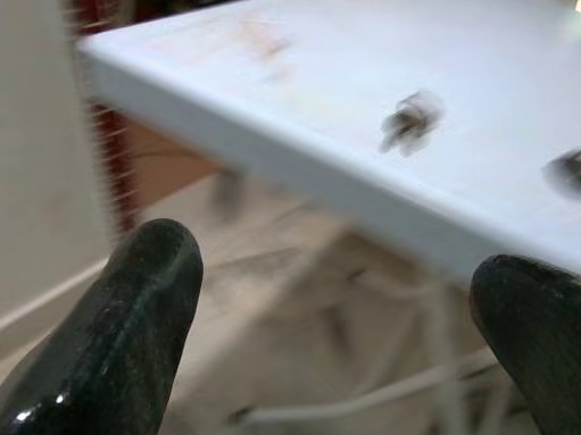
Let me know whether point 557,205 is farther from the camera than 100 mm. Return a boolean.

true

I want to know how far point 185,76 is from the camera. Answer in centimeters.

35.8 cm

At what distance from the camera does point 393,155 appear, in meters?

0.297 m

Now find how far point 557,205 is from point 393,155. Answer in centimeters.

10.3 cm

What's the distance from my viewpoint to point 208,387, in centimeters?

93.2 cm

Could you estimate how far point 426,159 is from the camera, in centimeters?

29.8 cm

